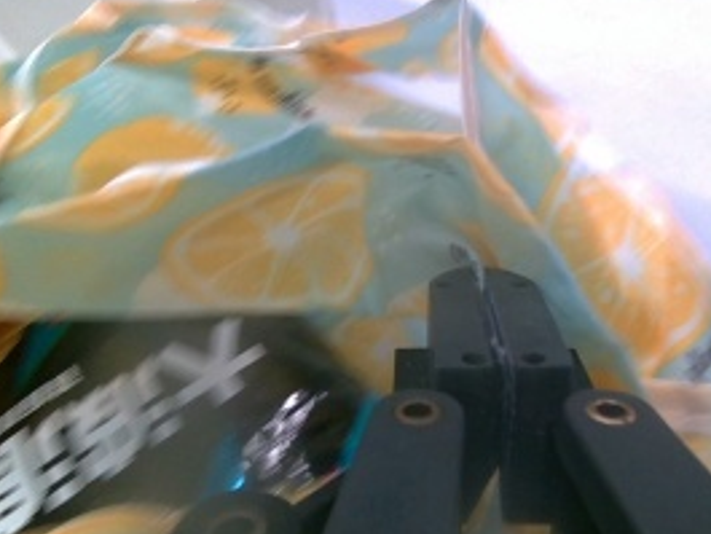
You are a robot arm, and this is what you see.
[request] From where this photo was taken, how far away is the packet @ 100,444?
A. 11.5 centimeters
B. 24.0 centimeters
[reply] A
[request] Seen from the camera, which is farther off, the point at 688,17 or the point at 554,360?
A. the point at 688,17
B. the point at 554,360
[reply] A
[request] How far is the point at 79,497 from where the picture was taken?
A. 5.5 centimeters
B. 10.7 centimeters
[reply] B
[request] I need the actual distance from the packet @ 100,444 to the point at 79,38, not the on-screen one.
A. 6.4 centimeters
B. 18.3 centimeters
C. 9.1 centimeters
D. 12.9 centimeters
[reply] D
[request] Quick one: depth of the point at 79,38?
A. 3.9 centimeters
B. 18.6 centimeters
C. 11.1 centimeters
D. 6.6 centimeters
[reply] B
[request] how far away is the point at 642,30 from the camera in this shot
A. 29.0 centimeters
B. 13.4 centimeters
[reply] A
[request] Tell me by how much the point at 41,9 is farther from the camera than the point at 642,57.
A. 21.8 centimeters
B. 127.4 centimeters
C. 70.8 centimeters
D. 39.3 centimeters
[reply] A
